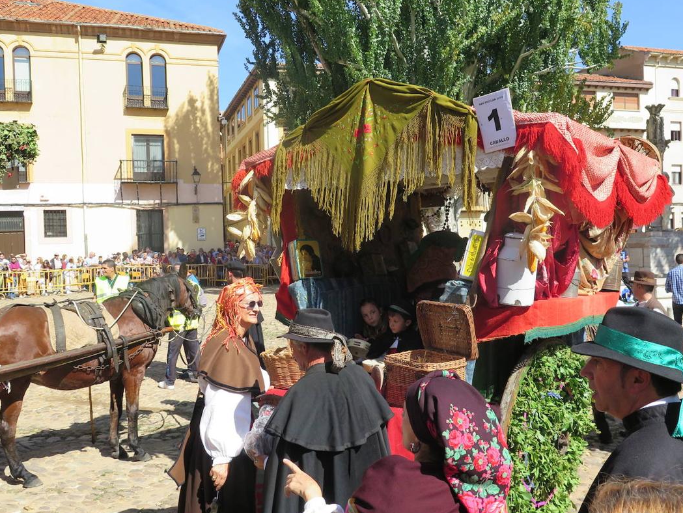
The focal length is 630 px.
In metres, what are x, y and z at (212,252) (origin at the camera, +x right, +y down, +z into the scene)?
(-5.97, -0.16, 29.57)

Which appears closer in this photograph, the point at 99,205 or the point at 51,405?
the point at 51,405

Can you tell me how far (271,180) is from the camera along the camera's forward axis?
18.9 ft

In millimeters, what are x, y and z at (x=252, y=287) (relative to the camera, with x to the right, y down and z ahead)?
(-578, 201, 4131)

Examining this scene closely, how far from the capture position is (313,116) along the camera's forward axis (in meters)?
5.26

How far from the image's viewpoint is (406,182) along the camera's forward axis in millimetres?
4952

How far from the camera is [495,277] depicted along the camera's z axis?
4551mm

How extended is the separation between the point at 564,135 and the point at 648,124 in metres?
20.1

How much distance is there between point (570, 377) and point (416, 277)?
7.69 ft

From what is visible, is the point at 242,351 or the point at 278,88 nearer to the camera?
the point at 242,351

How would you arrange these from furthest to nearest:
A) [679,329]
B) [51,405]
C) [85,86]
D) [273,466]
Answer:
[85,86]
[51,405]
[273,466]
[679,329]

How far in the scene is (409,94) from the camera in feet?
15.7

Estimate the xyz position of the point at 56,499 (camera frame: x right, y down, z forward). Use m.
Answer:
(-2.57, 2.19, 5.76)

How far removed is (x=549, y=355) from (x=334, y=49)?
1421 centimetres

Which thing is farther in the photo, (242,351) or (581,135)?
(581,135)

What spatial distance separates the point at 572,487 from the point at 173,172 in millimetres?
28322

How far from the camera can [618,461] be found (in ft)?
6.18

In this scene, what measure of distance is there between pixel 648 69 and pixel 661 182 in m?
41.9

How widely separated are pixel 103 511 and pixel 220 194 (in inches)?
1059

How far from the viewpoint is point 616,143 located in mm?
5306

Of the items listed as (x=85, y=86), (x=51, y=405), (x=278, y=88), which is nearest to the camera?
(x=51, y=405)

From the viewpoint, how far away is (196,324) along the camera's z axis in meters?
8.71

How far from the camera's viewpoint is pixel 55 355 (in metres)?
6.26
